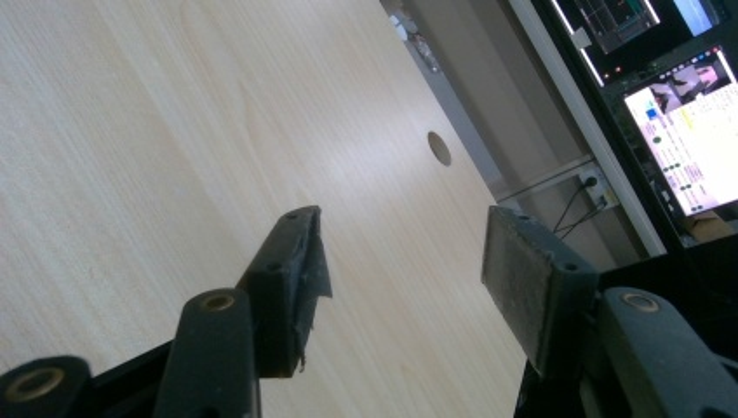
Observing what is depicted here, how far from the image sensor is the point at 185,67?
0.775 feet

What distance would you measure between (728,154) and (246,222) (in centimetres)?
160.6

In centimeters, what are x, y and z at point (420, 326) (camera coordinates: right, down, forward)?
(4.2, 9.6, 30.8)

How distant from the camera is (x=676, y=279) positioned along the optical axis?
47.27 inches

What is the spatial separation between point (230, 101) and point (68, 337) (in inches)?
6.46

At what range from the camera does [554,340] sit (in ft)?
0.243

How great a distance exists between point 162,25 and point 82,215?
0.455 ft

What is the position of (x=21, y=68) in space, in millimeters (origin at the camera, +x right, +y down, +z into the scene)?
(-156, -63, 169)

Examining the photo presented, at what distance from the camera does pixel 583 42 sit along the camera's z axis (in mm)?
1270

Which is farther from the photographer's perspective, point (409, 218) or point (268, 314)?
point (409, 218)

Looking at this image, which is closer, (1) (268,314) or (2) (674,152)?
(1) (268,314)

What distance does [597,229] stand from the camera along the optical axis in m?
1.672

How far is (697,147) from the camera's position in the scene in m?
1.256

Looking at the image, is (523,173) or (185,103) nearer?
(185,103)

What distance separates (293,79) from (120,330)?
0.228 m

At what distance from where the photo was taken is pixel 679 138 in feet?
4.175

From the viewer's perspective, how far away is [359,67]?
413 millimetres

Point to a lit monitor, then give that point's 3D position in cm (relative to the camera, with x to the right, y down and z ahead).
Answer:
(688,96), at (105.6, -37.0, 123.9)
